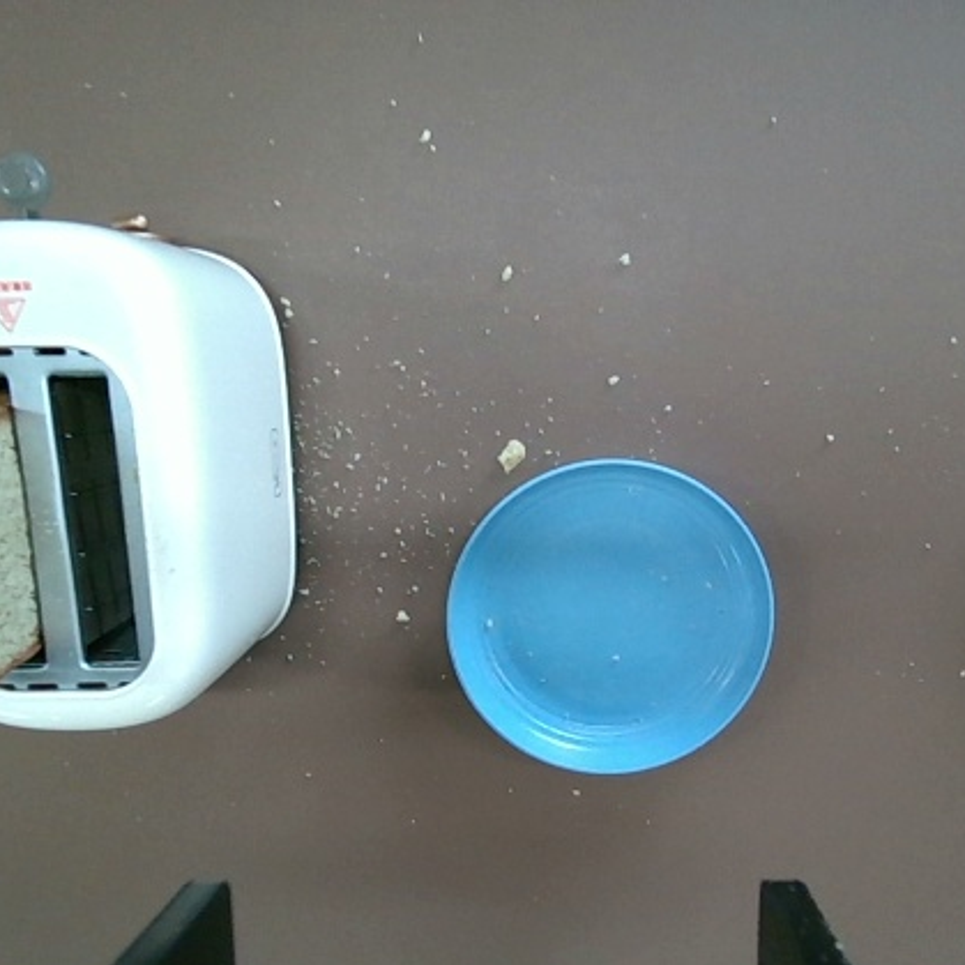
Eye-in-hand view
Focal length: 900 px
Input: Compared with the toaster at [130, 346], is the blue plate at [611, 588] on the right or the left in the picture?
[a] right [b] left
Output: [a]
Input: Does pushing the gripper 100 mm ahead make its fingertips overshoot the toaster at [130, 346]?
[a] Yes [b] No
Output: [b]
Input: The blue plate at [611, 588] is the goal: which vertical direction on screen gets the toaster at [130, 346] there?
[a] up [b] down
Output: [b]
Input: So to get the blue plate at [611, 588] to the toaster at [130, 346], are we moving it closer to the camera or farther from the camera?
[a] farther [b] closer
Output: [b]
